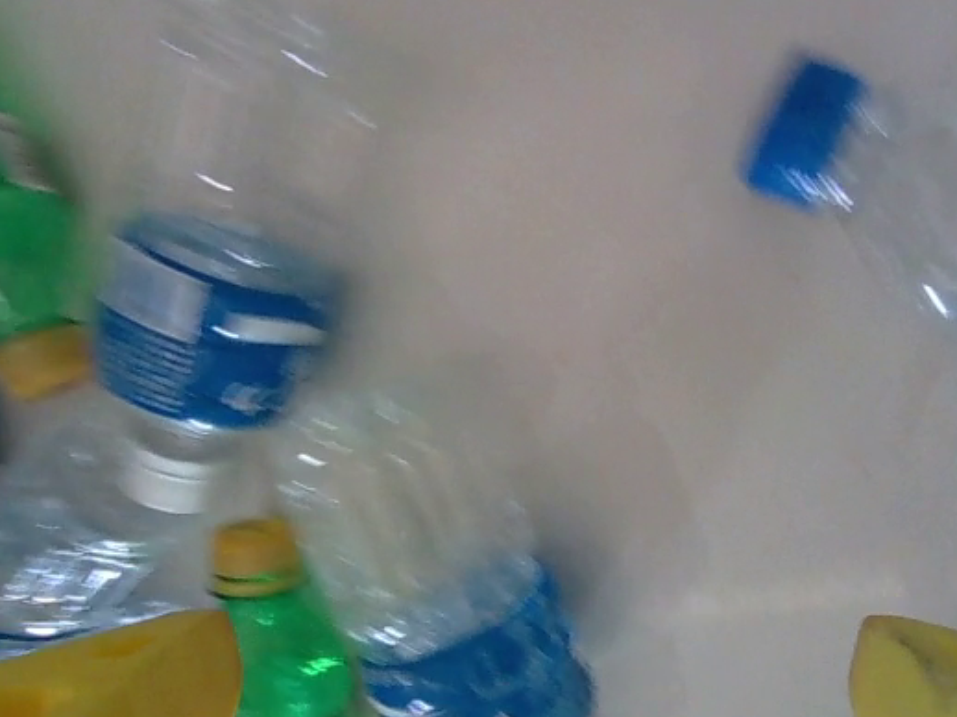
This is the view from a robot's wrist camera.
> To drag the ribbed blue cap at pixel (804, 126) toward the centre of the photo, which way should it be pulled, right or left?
left
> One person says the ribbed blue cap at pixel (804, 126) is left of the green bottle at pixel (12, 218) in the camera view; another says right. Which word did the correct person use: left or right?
right
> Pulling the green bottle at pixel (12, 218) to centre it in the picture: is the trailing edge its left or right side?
left
